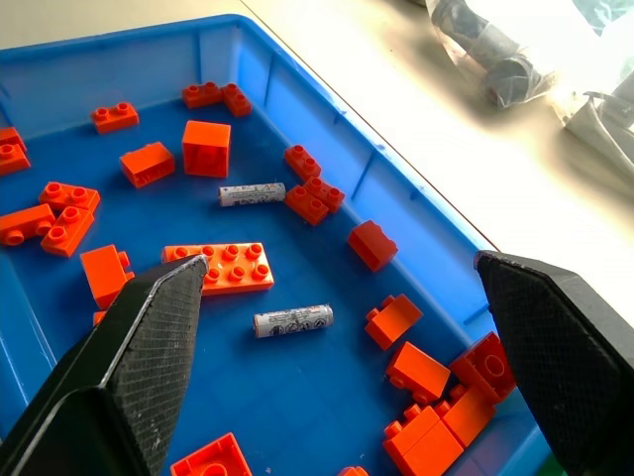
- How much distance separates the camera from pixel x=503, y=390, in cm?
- Close to 21.6 centimeters.
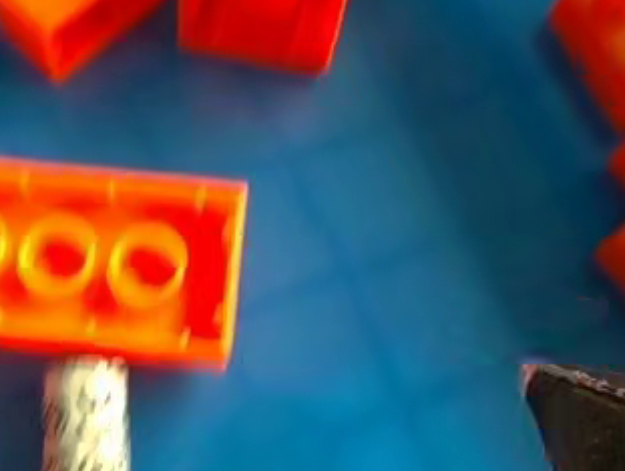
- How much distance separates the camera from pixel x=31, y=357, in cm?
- Close to 13.3 centimeters.
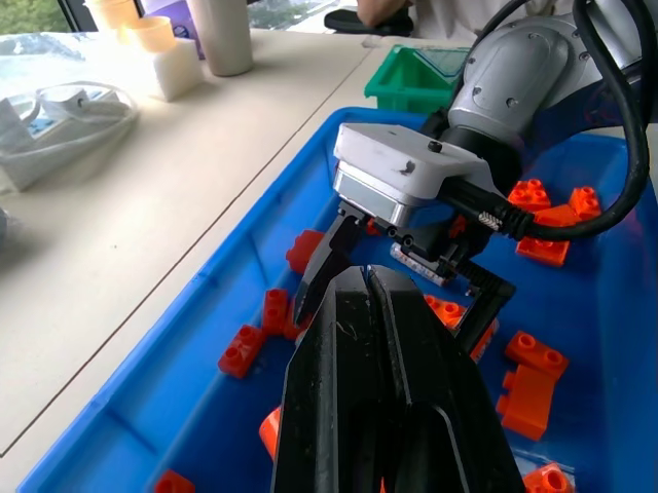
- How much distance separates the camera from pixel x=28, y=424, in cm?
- Close to 22.8 centimeters.
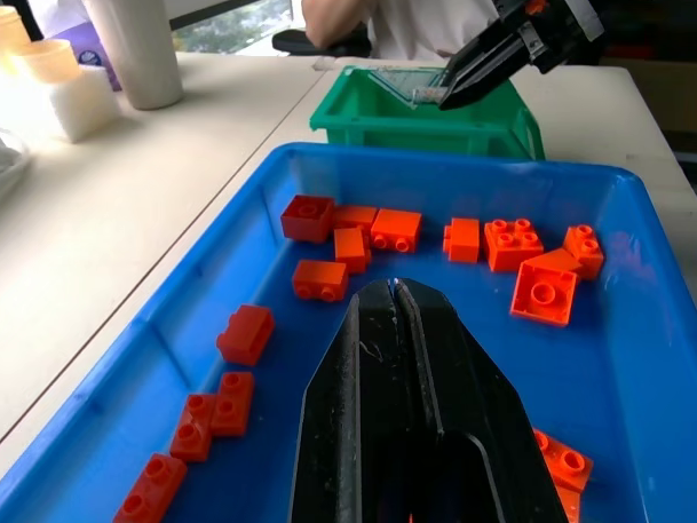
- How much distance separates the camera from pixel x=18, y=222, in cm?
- Close to 37.8 centimeters.
